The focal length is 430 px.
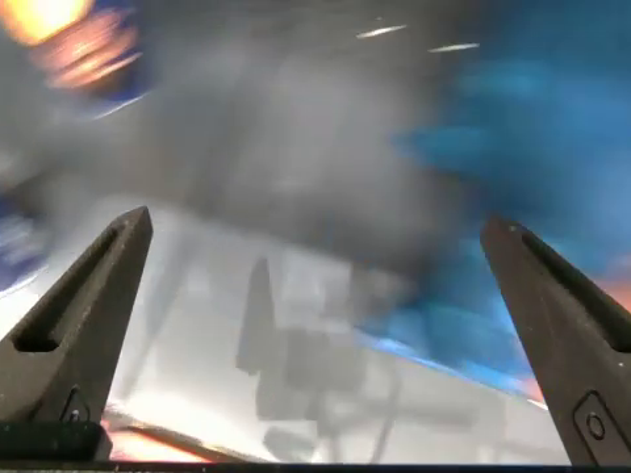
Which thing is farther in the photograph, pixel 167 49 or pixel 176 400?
pixel 167 49

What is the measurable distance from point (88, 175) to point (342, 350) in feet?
0.710

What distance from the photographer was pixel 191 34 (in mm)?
328

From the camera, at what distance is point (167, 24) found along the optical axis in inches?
12.81

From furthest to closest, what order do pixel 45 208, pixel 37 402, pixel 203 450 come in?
pixel 45 208, pixel 203 450, pixel 37 402

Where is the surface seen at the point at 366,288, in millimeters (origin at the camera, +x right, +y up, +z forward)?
(33, -34, 284)

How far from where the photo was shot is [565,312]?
88 millimetres

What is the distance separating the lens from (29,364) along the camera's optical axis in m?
0.068

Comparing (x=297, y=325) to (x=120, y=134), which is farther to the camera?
(x=120, y=134)

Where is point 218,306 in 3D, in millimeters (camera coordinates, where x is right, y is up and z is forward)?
(-60, -44, 268)

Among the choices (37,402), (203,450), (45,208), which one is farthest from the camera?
(45,208)

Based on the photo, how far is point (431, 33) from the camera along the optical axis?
0.287 m

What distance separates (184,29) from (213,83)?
4.5 cm

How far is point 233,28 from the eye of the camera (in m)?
0.316

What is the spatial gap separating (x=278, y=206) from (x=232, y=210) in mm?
33

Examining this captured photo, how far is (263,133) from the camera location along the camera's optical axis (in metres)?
0.338

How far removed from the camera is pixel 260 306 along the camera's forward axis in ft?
0.889

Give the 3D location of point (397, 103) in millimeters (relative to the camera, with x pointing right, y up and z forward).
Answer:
(62, 101, 332)

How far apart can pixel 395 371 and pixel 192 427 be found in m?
0.119

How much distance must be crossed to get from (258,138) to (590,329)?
28.5 cm

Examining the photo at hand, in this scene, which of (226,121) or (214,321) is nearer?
(214,321)

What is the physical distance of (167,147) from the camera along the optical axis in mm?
323

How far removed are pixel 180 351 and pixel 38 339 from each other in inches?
7.34
